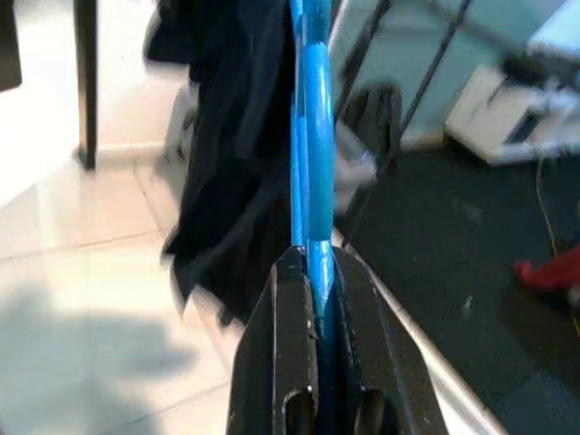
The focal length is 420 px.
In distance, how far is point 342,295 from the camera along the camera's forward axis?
0.08 metres

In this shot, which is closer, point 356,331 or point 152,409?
point 356,331

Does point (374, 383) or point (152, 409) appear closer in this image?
point (374, 383)

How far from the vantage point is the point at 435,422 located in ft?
0.21

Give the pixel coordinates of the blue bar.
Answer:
[309,114]

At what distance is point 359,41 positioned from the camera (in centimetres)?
73.1

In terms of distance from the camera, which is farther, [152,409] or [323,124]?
[152,409]

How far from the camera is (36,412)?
91.9cm

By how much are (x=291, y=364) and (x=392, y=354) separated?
0.058ft

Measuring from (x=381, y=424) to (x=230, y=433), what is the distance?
0.90 inches

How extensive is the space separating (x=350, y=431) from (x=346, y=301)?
0.02 meters

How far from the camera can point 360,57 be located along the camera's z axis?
29.43 inches

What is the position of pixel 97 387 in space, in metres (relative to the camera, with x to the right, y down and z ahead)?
(-0.456, 0.402, 0.998)

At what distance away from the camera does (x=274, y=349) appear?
7.0 centimetres

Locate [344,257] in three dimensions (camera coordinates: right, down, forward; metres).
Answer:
(0.012, 0.009, 0.094)

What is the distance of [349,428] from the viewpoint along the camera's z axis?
7.0cm

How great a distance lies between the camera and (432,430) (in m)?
0.06
